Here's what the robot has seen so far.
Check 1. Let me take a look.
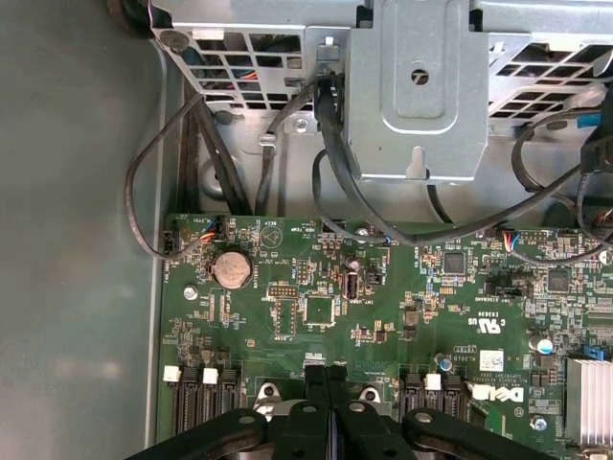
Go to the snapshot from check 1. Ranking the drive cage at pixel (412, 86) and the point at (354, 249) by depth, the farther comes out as the point at (354, 249).
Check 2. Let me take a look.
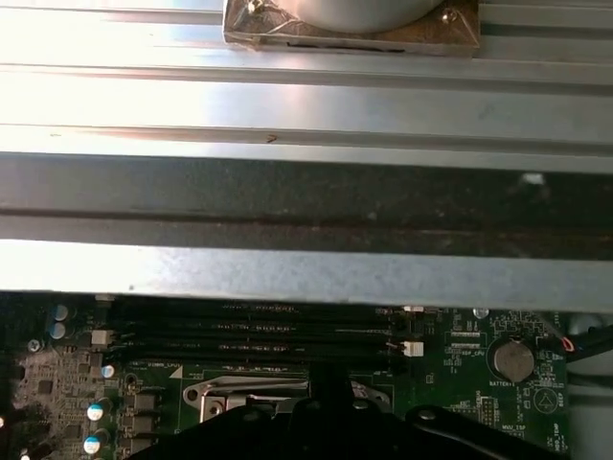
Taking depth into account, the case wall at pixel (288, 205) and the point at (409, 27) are 23.3 centimeters apart.
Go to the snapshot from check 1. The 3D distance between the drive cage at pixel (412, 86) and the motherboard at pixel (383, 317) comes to 12.6 centimeters.
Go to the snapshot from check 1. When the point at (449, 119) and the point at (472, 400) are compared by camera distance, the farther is the point at (472, 400).
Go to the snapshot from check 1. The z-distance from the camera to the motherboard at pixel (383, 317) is 21.1 centimeters.
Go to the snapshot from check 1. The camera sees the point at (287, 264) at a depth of 21.3 centimeters.
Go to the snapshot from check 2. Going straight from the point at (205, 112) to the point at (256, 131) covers 3.4 centimeters.
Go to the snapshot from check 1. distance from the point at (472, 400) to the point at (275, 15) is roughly 20.0 centimeters
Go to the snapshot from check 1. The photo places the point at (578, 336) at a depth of 20.8 centimeters.
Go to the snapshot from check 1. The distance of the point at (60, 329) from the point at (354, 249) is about 14.1 centimeters.
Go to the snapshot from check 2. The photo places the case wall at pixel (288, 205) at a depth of 4.9 centimeters.
